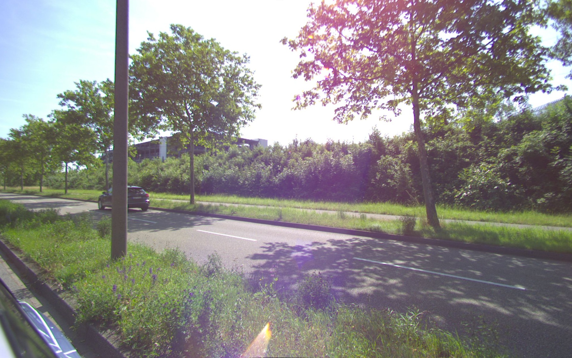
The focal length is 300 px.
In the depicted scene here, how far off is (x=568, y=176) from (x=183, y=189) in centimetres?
3719

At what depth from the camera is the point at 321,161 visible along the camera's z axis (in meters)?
27.2

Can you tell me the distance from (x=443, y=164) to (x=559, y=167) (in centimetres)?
621

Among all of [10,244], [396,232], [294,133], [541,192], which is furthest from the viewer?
[294,133]

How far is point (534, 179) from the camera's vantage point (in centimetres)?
1736

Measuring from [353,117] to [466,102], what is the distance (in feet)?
14.8

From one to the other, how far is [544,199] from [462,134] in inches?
378

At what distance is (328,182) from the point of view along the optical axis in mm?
24949

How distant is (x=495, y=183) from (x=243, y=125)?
1622 cm

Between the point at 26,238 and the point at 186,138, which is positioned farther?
the point at 186,138

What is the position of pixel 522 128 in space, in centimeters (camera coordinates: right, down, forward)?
(1785, -360, 2204)

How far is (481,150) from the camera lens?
21775 millimetres

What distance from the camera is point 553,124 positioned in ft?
65.1

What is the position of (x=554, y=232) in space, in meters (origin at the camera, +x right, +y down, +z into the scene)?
(8.33, 1.63, 9.07)

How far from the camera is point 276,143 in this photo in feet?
125

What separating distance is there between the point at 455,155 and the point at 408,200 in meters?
5.37

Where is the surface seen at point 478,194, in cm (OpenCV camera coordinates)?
(1143, 93, 1723)

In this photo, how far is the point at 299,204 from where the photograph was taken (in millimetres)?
20421

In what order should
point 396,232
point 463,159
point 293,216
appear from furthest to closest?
point 463,159, point 293,216, point 396,232

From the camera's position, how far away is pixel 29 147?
47.7 metres

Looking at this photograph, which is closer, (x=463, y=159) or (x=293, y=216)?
(x=293, y=216)

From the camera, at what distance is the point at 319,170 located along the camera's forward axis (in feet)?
87.7
